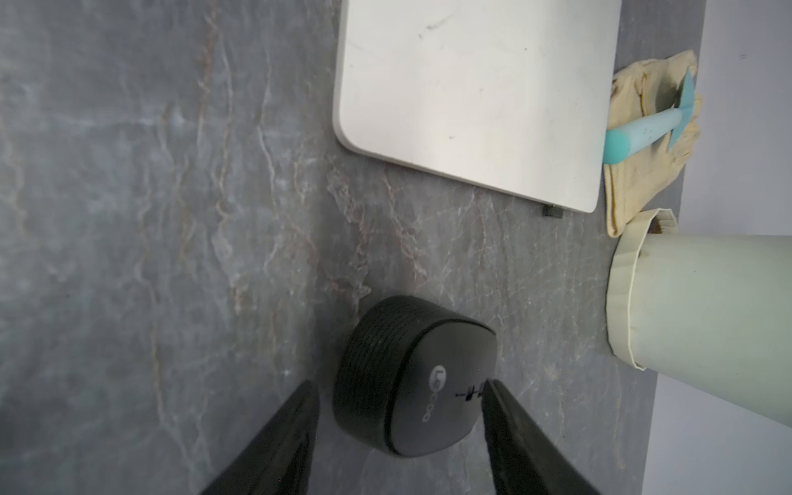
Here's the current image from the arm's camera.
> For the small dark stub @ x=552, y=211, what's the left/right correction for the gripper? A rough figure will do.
Close to 11 centimetres right.
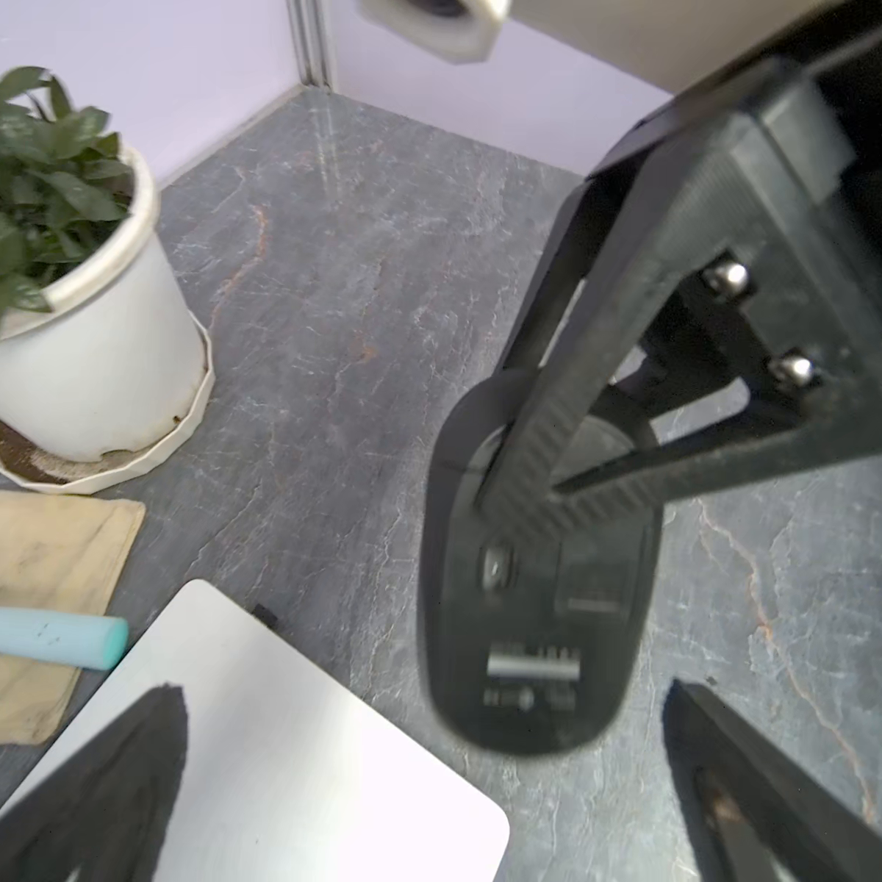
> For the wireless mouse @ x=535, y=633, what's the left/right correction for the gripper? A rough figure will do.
Close to 3 centimetres right.
